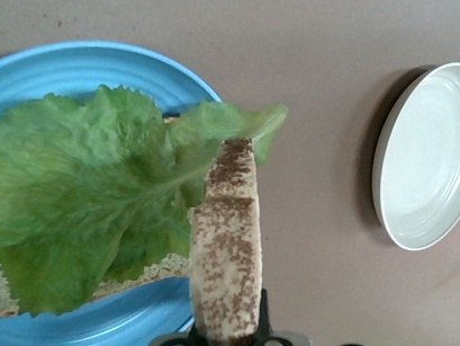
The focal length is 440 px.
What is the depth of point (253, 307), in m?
0.123
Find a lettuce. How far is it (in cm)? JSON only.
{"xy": [93, 192], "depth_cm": 22.2}
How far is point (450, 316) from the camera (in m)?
0.621
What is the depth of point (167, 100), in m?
0.265
